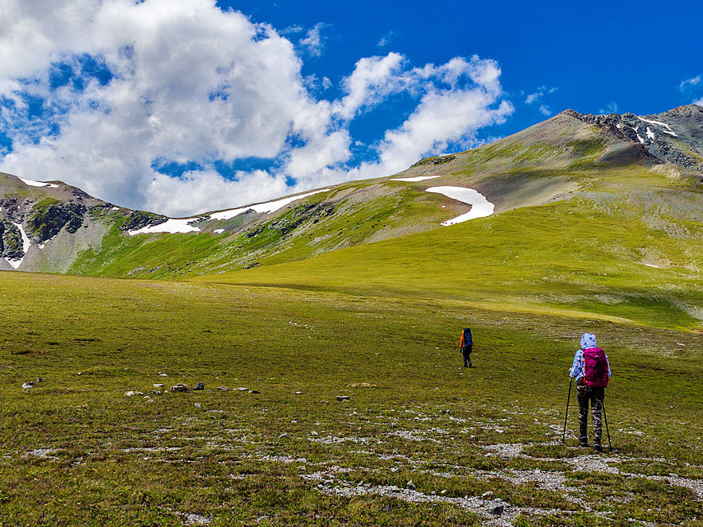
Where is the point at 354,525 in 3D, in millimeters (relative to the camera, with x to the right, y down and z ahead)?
(55, 6040, 10237)

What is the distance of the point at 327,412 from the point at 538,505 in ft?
36.6

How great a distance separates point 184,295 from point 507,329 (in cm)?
4372

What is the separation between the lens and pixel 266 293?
7247 cm

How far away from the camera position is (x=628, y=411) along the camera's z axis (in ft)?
85.1

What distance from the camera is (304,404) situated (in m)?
22.5

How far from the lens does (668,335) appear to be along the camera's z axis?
56633 millimetres

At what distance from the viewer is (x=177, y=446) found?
50.3 feet

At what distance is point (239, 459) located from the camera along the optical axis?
46.9ft

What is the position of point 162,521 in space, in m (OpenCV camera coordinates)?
(-4.25, 5.83, 9.91)

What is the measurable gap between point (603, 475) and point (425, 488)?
245 inches

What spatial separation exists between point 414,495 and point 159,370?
21.3 metres

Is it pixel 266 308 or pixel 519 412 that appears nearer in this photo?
pixel 519 412

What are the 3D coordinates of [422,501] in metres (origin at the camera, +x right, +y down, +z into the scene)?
(1.84, 6.24, 11.70)

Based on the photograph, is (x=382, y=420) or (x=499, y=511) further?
(x=382, y=420)

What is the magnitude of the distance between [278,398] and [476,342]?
29.0m

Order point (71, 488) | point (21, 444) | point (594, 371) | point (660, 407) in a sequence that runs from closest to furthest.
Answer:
point (71, 488)
point (21, 444)
point (594, 371)
point (660, 407)

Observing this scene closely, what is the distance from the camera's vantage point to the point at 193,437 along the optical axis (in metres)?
16.5

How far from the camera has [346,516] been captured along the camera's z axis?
1065cm

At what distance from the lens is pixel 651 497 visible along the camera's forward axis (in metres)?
12.7

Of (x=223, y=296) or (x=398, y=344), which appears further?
(x=223, y=296)

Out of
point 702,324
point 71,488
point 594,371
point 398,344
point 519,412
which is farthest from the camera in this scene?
point 702,324

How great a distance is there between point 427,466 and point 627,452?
8.34 m
